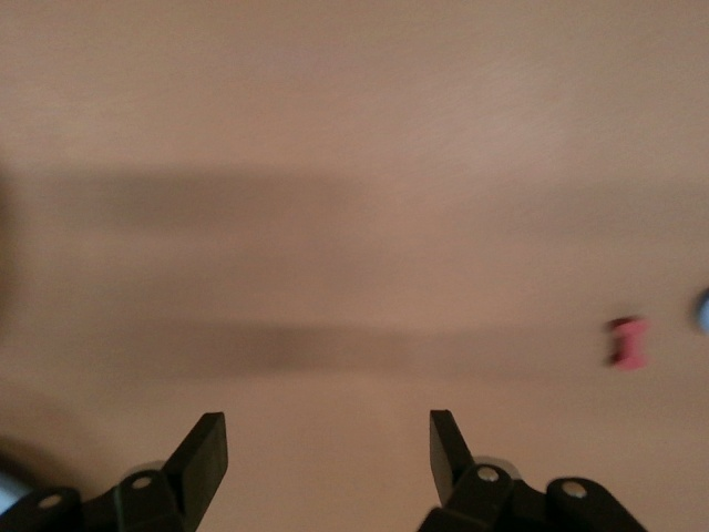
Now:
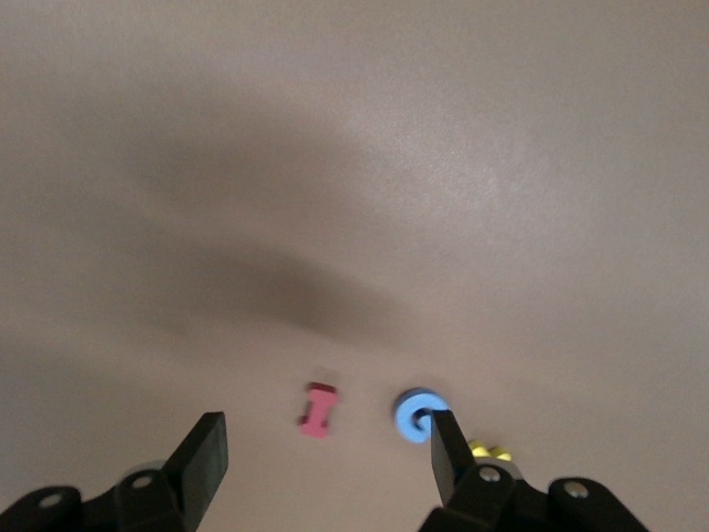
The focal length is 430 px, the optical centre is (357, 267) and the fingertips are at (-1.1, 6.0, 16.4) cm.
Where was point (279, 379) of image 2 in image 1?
[577, 330]
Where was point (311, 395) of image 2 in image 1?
[616, 332]
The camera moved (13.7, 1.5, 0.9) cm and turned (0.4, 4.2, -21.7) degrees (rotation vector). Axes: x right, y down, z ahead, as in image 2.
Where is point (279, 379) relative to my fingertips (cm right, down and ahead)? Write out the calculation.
Same point in image 1: (577, 330)
Lens distortion: small
Corrected for the turn = (577, 330) rotated by (-0.4, -4.2, 21.7) degrees = (502, 400)
Parallax in x = 502 − 279 = 223 px
Pixels from centre = 502 − 357 = 145 px
Depth = (focal length × move right − pixels from centre × move ahead) / parallax = (430 × 13.7 − 145 × 0.9) / 223 = (5891 − 130.5) / 223 = 5760.5 / 223 = 25.8 cm
Right of the camera = (x − centre x) × depth / focal length = (279 − 357) × 25.8 / 430 = -4.7 cm
Down from the camera = (y − centre y) × depth / focal length = (379 − 267) × 25.8 / 430 = 6.7 cm
Offset = (right, down, depth) − fingertips = (-4.7, 6.7, 25.8) − (-1.1, 6.0, 16.4) = (-3.6, 0.7, 9.4) cm
Is that point where the fingertips would close? no
